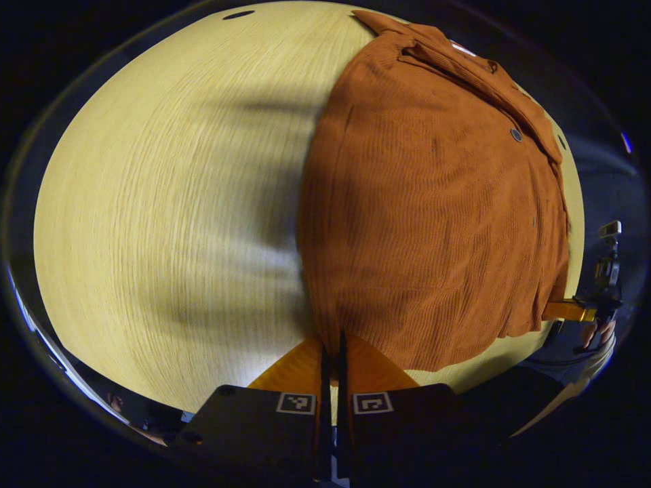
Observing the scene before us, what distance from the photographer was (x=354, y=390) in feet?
0.233

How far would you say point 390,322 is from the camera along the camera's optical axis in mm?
134

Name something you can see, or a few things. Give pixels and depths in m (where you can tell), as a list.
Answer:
- wood-grain table (175,202): 0.103 m
- ribbed garment (432,224)

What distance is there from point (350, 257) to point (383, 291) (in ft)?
0.113

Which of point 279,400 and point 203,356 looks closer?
point 279,400

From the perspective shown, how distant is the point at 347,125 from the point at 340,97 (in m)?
0.028

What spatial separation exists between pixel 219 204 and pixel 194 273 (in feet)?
0.158

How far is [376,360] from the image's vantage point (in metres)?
0.094

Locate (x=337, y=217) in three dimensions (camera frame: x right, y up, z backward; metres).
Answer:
(0.007, 0.017, -0.123)

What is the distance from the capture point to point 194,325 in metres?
0.114

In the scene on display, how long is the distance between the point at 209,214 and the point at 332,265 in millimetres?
79

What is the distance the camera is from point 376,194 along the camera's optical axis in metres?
0.124

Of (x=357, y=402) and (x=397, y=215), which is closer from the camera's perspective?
(x=357, y=402)

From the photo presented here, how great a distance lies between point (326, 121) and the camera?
0.116 meters

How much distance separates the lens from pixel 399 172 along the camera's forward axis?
0.406 feet

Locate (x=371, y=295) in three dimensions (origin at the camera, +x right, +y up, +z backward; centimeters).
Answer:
(2.9, -3.8, -13.2)

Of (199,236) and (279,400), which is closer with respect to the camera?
(279,400)

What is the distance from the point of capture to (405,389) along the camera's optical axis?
0.063 m
